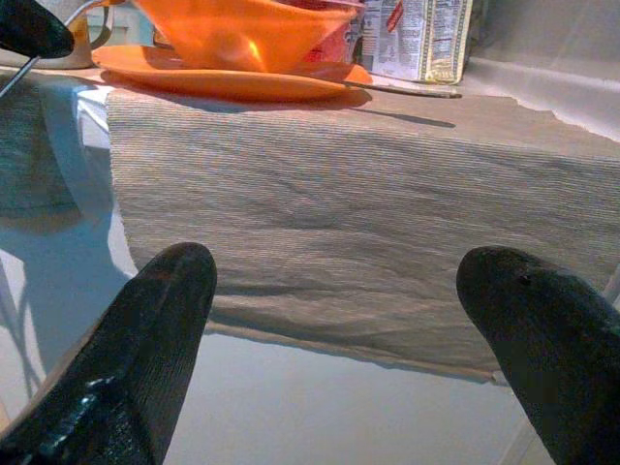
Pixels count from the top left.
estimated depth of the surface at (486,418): 13.7 in
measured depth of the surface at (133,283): 3.0 in
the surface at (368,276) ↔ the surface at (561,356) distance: 8.3 in
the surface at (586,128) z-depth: 11.4 in
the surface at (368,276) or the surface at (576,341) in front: the surface at (576,341)
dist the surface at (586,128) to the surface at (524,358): 11.2 in
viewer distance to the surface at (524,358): 3.1 in
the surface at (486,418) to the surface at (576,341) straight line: 13.4 in
